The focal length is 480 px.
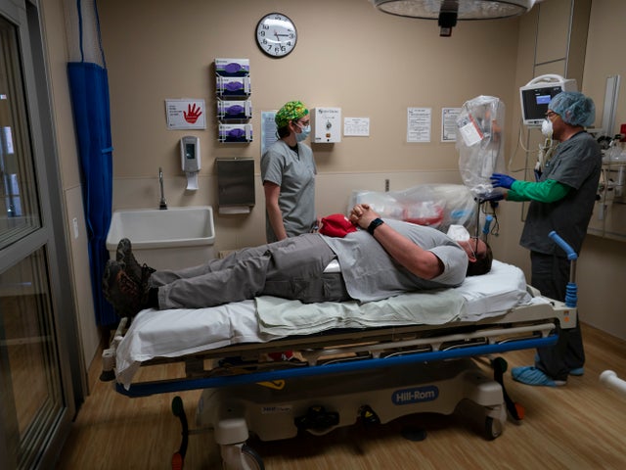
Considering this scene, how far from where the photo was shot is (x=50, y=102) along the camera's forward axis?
2.10 m

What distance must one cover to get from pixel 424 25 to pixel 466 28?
34 cm

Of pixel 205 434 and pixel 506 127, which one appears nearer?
pixel 205 434

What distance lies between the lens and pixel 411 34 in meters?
3.59

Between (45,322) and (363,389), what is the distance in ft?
4.70

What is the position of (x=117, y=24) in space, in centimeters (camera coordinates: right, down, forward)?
(-126, -135, 307)

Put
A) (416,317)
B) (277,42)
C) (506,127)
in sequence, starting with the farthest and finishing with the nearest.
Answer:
(506,127)
(277,42)
(416,317)

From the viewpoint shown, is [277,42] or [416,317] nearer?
[416,317]

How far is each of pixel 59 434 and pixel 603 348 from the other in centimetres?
310

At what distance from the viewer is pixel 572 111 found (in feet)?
8.14

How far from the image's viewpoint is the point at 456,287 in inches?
82.0

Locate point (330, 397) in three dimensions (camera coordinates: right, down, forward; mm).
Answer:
(73, 689, 2039)

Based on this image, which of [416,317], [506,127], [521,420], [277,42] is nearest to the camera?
[416,317]

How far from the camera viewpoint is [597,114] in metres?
3.16

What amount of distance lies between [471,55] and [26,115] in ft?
10.4

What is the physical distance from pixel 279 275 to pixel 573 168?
64.2 inches

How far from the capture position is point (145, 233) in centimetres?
325

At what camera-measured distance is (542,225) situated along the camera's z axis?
2617 millimetres

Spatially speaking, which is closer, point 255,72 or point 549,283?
point 549,283

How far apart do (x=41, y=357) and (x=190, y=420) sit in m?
0.73

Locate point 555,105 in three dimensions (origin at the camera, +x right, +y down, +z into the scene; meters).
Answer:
(1.27, -0.68, 2.54)

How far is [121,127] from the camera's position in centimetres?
317

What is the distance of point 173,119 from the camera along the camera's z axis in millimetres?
3229
